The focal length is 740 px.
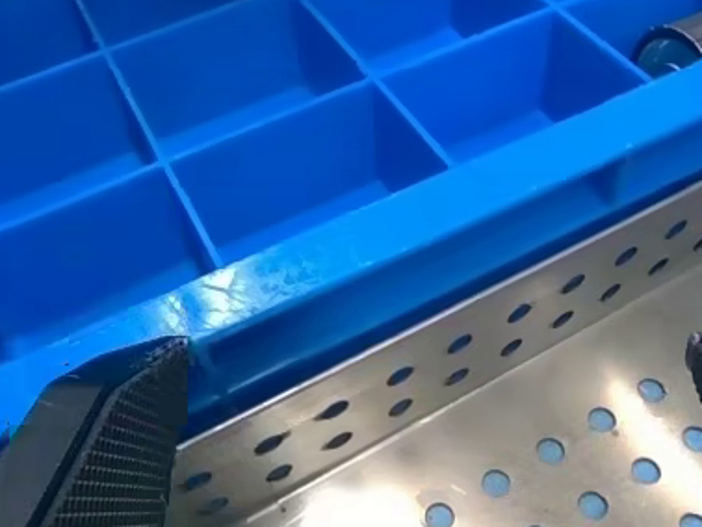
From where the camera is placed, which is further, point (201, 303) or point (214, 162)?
point (214, 162)

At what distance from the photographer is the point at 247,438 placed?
0.142m

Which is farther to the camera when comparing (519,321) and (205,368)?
(519,321)

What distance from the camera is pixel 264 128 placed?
180mm

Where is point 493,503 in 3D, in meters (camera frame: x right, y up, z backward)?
(0.033, -0.056, -0.170)

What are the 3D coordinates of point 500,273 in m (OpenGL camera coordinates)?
(0.033, -0.002, -0.161)

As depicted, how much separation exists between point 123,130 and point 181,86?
0.021 meters

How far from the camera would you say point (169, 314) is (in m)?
0.127

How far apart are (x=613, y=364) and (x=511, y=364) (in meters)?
0.027

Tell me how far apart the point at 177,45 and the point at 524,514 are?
15.2cm

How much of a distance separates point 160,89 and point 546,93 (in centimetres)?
11.2

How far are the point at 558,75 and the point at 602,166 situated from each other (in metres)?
0.073

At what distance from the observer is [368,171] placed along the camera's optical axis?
204 mm

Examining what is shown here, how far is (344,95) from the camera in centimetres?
18.3

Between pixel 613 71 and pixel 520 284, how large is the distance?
0.235 ft

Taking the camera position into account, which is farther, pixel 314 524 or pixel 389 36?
pixel 389 36

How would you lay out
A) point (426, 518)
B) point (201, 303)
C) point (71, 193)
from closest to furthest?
point (201, 303) < point (426, 518) < point (71, 193)

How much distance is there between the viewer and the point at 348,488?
0.173 m

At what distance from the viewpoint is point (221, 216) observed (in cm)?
19.2

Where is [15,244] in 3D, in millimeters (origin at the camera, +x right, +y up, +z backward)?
(-76, 4, -166)

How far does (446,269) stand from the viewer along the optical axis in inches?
5.99

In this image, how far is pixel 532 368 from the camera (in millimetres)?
189

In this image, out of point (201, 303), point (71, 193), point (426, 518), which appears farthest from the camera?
point (71, 193)
